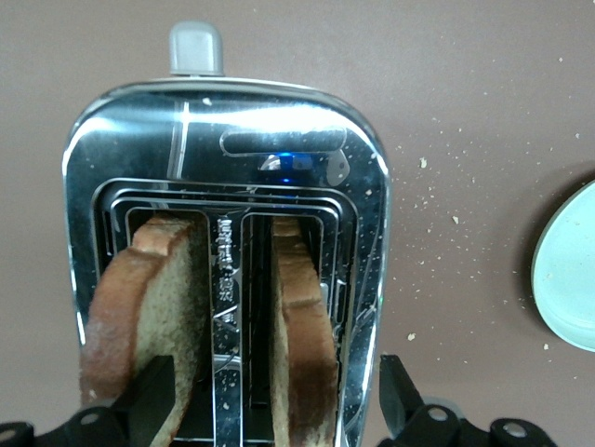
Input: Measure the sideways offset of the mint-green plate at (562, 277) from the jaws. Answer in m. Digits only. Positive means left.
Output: -0.278
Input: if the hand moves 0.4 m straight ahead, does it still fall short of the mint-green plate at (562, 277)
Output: No
